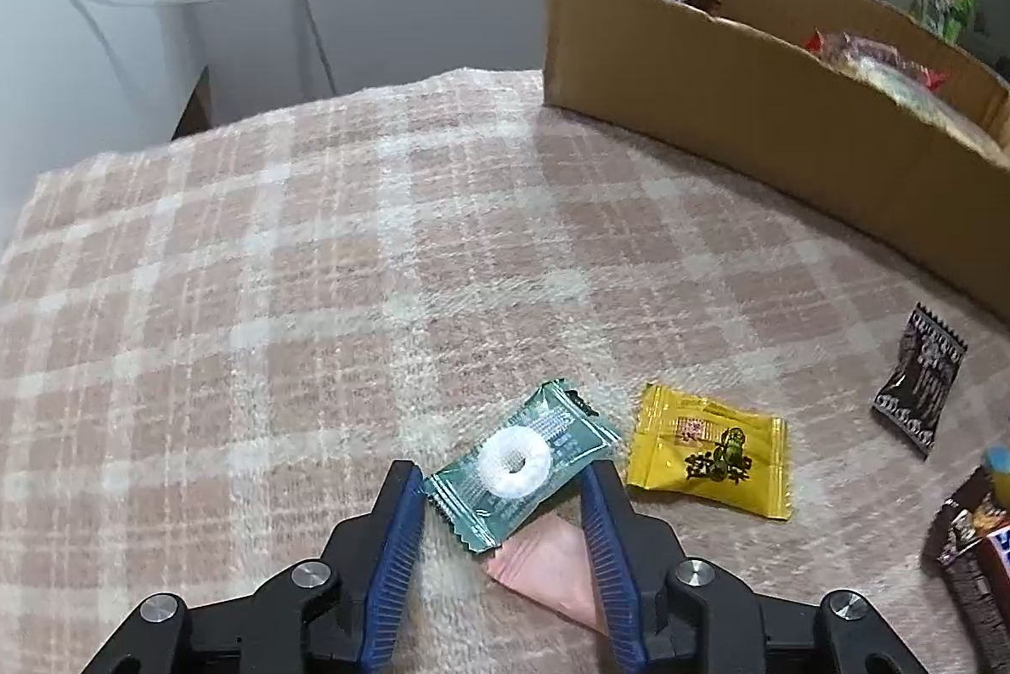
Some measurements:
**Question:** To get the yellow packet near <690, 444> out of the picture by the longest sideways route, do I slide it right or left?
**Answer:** left

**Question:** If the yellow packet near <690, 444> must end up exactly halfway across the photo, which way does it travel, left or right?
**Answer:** left

